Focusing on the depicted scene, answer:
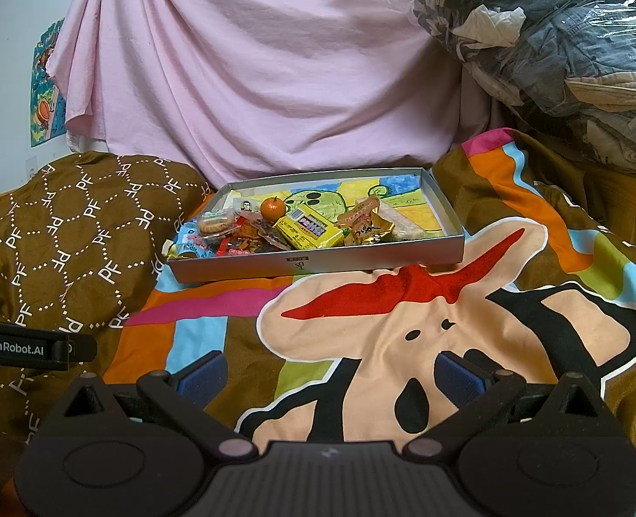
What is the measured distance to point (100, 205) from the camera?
42.1 centimetres

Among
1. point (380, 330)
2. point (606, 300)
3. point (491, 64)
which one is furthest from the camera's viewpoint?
point (491, 64)

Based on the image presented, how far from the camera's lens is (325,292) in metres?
0.34

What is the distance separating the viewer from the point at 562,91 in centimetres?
29.2

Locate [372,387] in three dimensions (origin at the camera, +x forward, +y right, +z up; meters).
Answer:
(0.249, 0.044, -0.106)

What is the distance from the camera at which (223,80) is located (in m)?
0.57

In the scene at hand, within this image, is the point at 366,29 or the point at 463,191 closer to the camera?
the point at 463,191

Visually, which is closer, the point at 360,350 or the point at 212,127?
the point at 360,350

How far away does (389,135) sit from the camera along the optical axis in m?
0.58

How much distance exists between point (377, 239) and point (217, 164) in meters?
0.39

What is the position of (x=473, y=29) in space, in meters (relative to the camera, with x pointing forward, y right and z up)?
(0.341, 0.218, 0.337)

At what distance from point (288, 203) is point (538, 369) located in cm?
44.5

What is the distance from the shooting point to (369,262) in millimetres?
345

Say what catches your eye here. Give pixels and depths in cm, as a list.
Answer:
- pink sheet (263, 81): 55.8 cm
- wrapped biscuit (215, 223): 40.4 cm
- colourful cartoon bedspread (416, 322): 28.7 cm
- yellow packet (308, 232): 38.4 cm
- shallow grey box (320, 263): 35.1 cm

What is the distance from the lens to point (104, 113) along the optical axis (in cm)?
53.6

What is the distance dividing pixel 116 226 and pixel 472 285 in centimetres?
46.2

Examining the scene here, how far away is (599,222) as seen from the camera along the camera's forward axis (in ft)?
1.09

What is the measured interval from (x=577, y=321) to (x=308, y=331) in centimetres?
23.9
